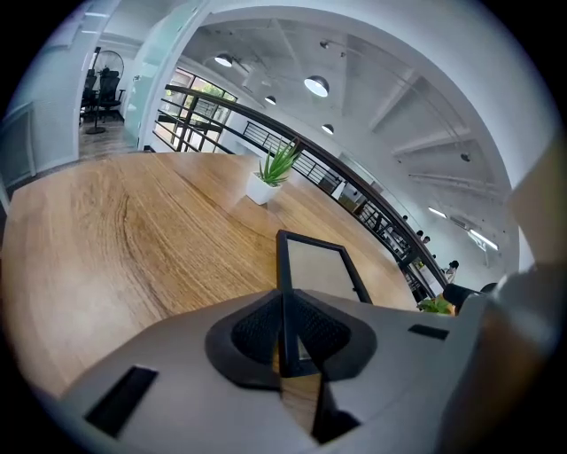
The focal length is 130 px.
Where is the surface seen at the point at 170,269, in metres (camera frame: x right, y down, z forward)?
(-0.097, 0.038, 0.091)

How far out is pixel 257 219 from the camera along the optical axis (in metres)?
0.213

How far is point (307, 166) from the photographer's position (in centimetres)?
559.1

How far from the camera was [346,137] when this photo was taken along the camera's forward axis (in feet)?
14.391

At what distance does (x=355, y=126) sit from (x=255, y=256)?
5972 millimetres

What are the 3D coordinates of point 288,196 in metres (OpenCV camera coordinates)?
(0.013, -0.083, 0.380)

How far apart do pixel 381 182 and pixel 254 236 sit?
6.283 m

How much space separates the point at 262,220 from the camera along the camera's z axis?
221 mm

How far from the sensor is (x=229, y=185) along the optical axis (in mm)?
239

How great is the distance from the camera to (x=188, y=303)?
82mm

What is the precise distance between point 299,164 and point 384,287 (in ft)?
19.725

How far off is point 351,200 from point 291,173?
18.022 ft

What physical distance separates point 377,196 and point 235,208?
3.091ft

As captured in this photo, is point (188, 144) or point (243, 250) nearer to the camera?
point (243, 250)

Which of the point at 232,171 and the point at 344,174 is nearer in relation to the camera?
the point at 232,171

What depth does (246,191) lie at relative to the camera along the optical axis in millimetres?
245

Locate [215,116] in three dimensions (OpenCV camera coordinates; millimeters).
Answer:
(-2932, -4670, 4426)

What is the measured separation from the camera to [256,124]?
5280 millimetres

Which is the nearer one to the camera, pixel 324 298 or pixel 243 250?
pixel 324 298

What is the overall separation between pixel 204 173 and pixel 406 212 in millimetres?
7111

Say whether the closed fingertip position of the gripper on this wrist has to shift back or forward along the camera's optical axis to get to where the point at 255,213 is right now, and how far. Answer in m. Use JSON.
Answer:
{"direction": "forward", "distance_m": 0.113}

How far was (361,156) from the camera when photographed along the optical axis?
451.9 cm

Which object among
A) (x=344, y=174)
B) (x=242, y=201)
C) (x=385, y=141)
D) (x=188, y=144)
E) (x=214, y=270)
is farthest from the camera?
(x=385, y=141)

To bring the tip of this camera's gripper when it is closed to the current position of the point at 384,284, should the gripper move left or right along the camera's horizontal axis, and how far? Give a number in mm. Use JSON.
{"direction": "right", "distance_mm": 290}

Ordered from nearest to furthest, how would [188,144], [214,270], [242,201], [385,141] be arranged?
[214,270], [242,201], [188,144], [385,141]

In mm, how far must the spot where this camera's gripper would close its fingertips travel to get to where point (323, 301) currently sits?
37

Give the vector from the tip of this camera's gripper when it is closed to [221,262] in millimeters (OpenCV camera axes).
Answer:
(-71, -15, 17)
